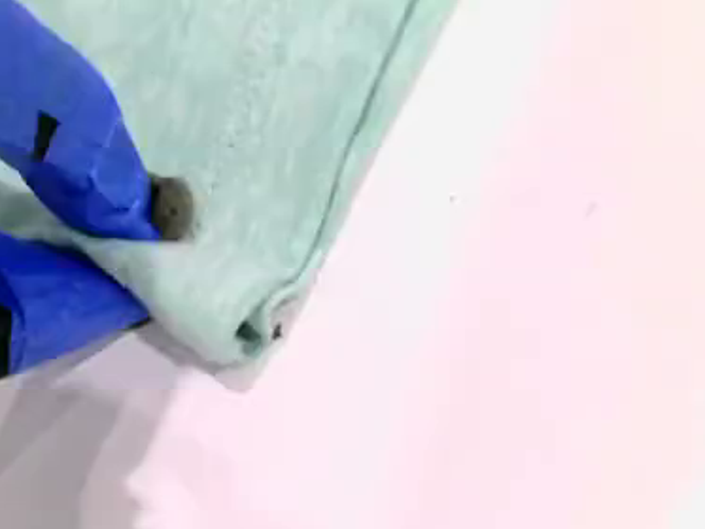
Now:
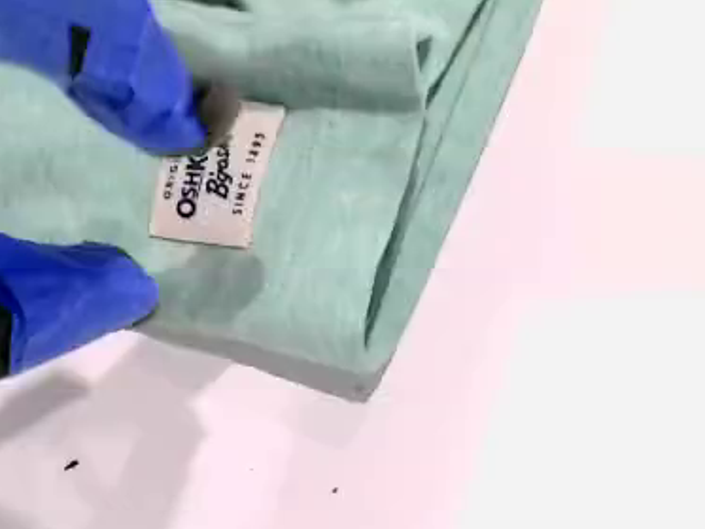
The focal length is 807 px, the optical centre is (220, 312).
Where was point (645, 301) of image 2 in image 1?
out of view
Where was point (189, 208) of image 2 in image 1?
moved
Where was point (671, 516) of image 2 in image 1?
out of view
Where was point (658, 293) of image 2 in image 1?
out of view
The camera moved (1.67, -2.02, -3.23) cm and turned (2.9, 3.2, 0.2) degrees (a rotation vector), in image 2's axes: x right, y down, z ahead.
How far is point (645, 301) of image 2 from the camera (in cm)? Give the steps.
In image 1: out of view, so can't triangulate
Depth by eye ≈ 12.9 cm
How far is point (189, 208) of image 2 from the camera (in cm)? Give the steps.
In image 1: it moved, so can't triangulate
Depth by eye ≈ 13.9 cm
